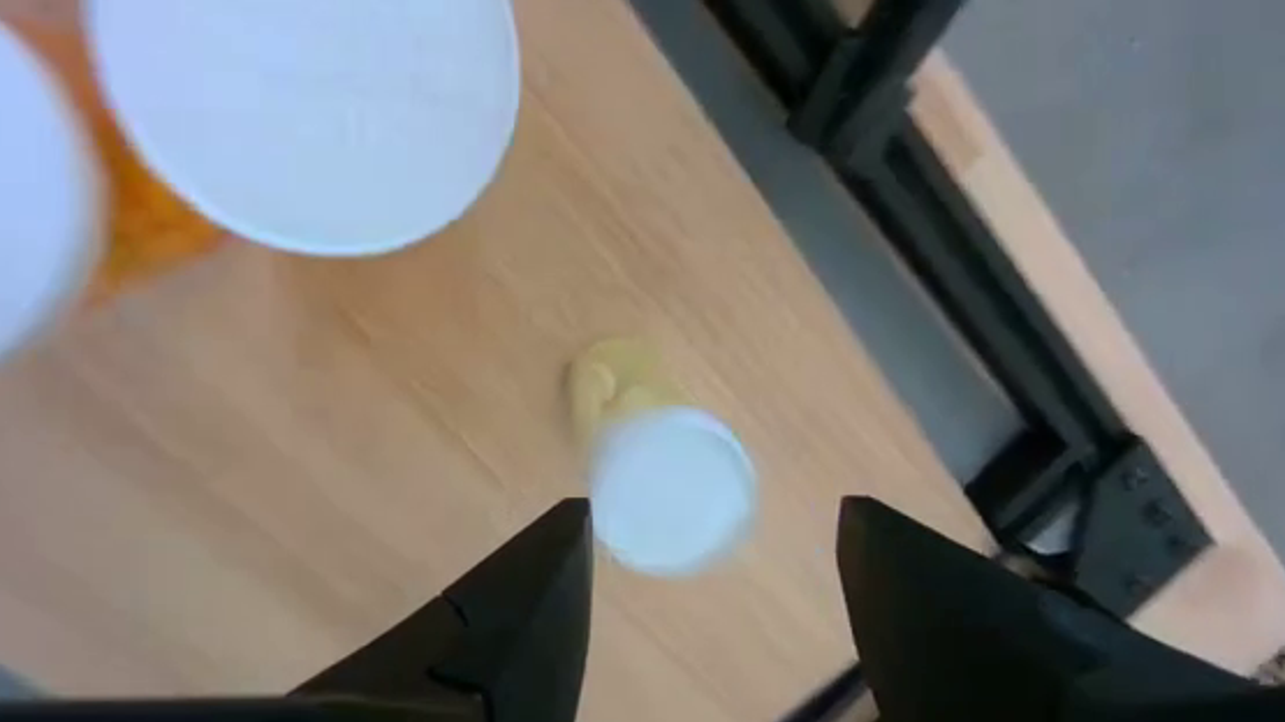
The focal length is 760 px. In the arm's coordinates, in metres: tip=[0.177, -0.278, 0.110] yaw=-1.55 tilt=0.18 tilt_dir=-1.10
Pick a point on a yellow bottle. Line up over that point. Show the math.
Yellow bottle: pixel (667, 487)
Spot straight below the gripper: (718, 515)
Gap right in the picture ≈ -0.008 m
Gap up in the picture ≈ 0.006 m
Picture right, in the arm's axes = (cos(yaw), sin(yaw)) = (cos(-1.55), sin(-1.55)) = (0.021, -1.000)
Picture up, in the arm's axes = (-sin(yaw), cos(yaw)) = (1.000, 0.021)
Move = gap right × picture right + gap up × picture up = -0.008 × (0.021, -1.000) + 0.006 × (1.000, 0.021) = (0.006, 0.008) m
Target = tip + move = (0.177, -0.278) + (0.006, 0.008) = (0.183, -0.270) m
Distance to move = √(0.006² + 0.008²) = 0.010 m
Lined up before the move (within 0.02 m)? 0.010 < 0.02, so yes
